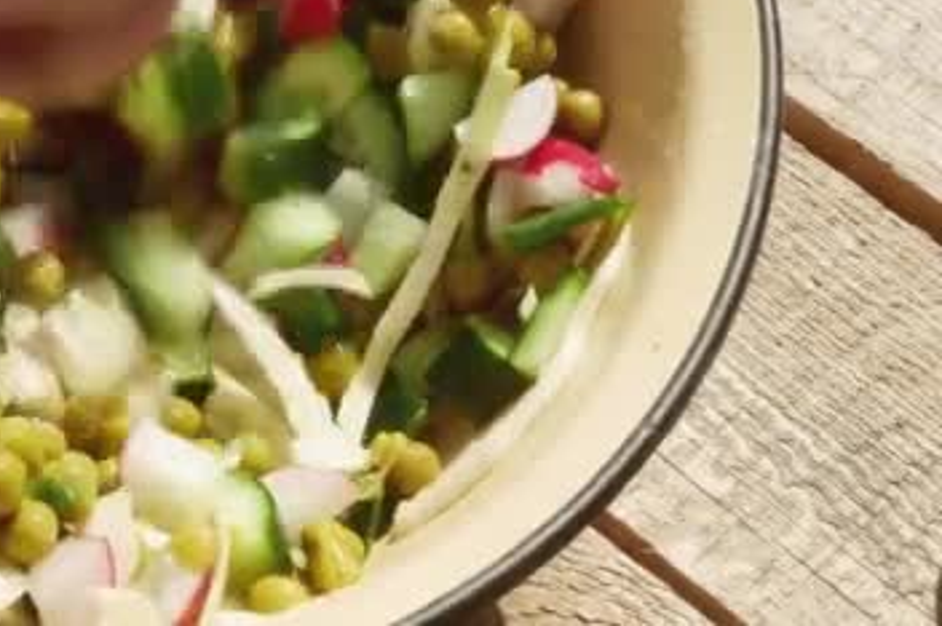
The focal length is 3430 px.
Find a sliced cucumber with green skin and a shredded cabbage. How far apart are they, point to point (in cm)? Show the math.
Sliced cucumber with green skin: pixel (164, 290), depth ≈ 50.5 cm
Shredded cabbage: pixel (434, 242), depth ≈ 50.9 cm
Difference in the image plane ≈ 4.1 cm
Depth difference = 50.9 − 50.5 = 0.4 cm
Total distance = √(difference in the image plane² + depth difference²) = √(4.1² + 0.4²) = 4.1 cm
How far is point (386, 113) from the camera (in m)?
0.531
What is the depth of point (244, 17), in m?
0.533
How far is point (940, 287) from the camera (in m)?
0.557
